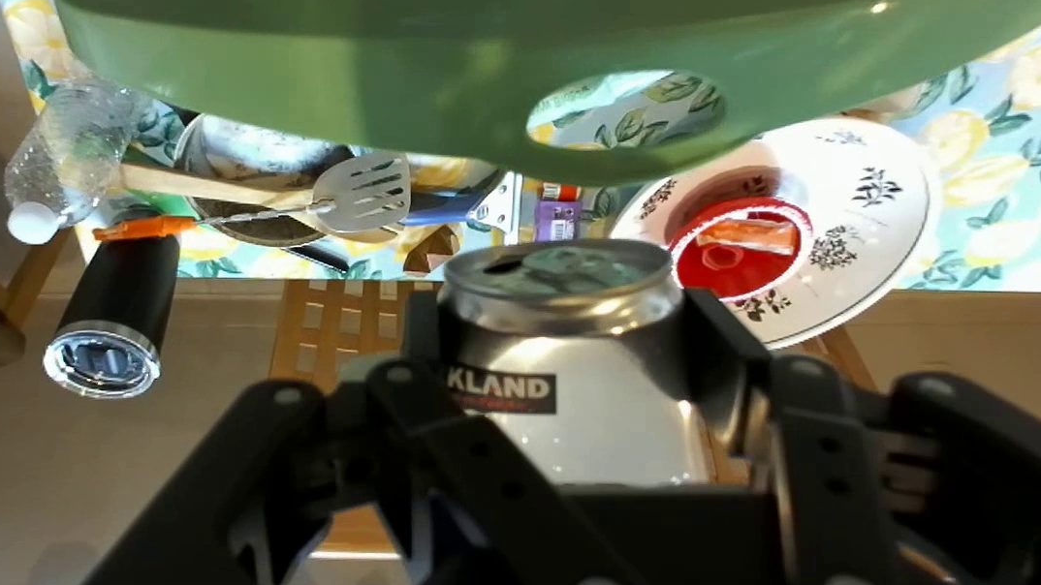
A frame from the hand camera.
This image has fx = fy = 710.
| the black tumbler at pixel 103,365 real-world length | 14.5 cm |
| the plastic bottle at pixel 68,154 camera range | 52.3 cm |
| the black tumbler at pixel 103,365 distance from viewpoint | 61.5 cm |
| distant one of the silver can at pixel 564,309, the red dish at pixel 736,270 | the red dish |
